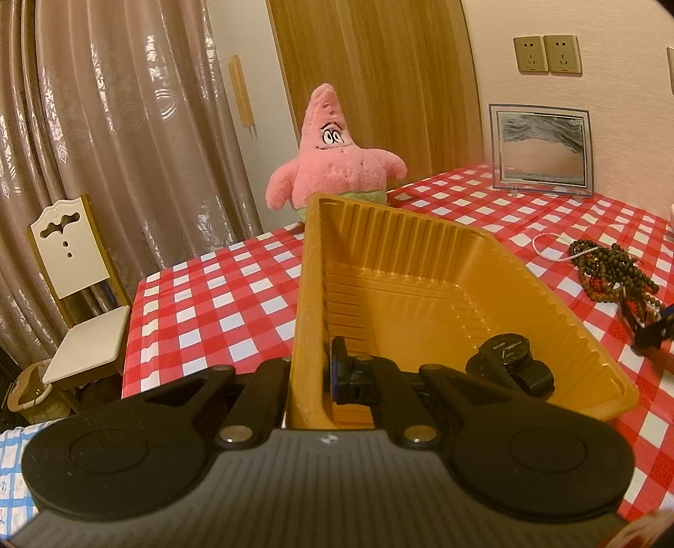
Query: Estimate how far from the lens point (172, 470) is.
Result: The photo places point (172, 470) at a depth of 4.5 centimetres.
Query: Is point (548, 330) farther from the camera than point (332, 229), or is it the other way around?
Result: Of the pair point (548, 330) and point (332, 229), the one farther out is point (332, 229).
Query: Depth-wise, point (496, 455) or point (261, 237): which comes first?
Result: Looking at point (496, 455) and point (261, 237), the camera sits closer to point (496, 455).
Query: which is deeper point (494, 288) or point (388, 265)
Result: As for point (494, 288) and point (388, 265), the farther away is point (388, 265).
